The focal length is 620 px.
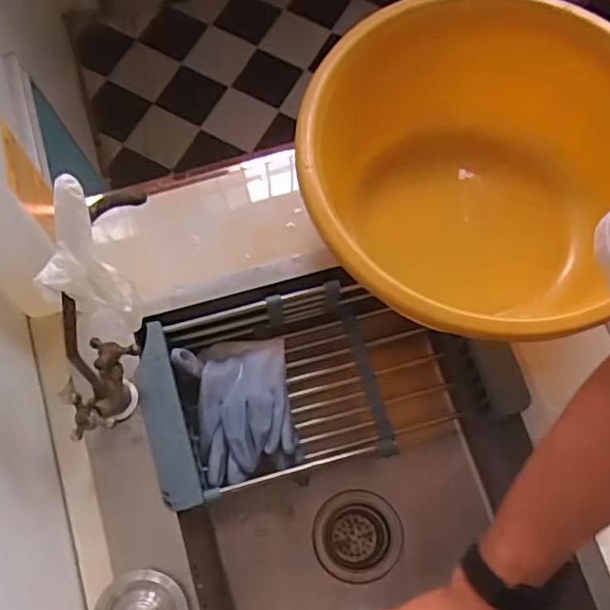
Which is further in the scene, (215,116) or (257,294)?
(215,116)

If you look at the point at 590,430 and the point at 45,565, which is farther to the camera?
the point at 45,565

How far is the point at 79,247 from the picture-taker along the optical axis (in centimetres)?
41.7

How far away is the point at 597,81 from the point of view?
65.8 centimetres

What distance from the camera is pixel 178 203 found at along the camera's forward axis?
0.683m

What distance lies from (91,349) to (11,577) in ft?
0.706

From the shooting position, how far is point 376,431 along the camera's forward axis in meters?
0.679

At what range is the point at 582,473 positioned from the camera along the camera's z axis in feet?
1.374

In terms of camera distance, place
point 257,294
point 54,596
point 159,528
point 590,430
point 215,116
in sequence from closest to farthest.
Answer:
point 590,430 → point 54,596 → point 159,528 → point 257,294 → point 215,116

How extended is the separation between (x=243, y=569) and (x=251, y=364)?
9.95 inches

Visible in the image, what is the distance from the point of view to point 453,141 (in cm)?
70.4

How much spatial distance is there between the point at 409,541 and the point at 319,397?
224 mm

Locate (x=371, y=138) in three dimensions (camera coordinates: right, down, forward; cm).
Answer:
(7.1, -17.2, 68.4)

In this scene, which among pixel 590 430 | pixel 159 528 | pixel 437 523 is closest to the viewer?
pixel 590 430

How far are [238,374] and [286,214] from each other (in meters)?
0.186

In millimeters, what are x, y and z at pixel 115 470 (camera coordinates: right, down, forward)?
(-192, 169, 606)

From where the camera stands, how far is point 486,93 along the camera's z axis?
26.87 inches

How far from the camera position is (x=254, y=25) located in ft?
5.428

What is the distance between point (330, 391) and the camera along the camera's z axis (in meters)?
0.694

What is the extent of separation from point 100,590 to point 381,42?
58.4cm

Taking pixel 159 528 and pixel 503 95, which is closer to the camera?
pixel 159 528

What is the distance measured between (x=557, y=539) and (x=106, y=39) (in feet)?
5.450

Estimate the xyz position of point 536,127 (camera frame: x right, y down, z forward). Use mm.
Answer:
(248, -185, 689)
